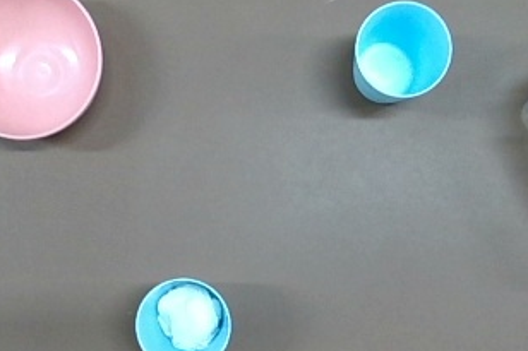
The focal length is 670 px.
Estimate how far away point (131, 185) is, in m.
0.604
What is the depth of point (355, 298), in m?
0.610
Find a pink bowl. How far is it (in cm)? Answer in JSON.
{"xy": [21, 38], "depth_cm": 57.6}
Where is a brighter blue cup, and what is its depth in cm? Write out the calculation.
Pixel: (402, 43)
Endpoints: (402, 0), (402, 100)
Size in pixels = 100 - 0 = 100 px
Real size ~ 9.0 cm
Depth = focal length * real size / size in pixels = 670 * 9.0 / 100 = 60.3 cm
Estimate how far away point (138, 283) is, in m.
0.609
